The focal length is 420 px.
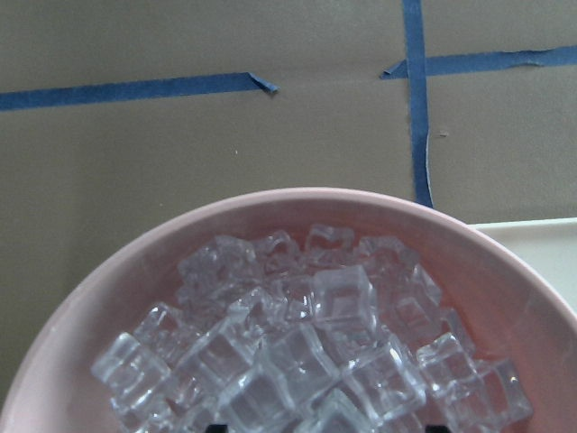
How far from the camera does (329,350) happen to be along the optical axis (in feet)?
0.528

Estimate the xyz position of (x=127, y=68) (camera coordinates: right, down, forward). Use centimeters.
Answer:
(-8.9, -8.1, 22.9)

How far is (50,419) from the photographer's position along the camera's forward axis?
14.5 cm

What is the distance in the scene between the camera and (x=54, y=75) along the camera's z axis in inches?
9.07

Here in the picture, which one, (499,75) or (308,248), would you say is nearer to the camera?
(308,248)

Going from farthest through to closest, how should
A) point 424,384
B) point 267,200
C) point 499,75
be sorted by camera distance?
1. point 499,75
2. point 424,384
3. point 267,200

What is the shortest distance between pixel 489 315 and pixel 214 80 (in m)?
0.177

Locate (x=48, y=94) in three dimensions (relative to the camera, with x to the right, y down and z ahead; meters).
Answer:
(-0.134, -0.067, 0.231)

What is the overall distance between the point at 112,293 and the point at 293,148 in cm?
12.3

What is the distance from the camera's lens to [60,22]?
23.0cm

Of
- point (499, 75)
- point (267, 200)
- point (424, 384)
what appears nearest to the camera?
point (267, 200)

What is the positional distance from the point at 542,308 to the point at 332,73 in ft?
0.505

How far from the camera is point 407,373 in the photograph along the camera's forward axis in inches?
6.35

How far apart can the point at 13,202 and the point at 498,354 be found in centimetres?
25.5

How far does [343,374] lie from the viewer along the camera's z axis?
0.160 meters

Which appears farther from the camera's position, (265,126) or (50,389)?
(265,126)

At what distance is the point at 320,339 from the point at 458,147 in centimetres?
13.3

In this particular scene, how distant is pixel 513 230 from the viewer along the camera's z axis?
22.2 centimetres

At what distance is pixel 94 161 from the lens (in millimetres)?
231

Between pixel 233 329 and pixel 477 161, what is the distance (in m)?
0.156

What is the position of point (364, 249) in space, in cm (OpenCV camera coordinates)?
(3.0, 1.4, 16.7)

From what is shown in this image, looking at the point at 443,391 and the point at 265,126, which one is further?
the point at 265,126

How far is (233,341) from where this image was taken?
0.551 ft
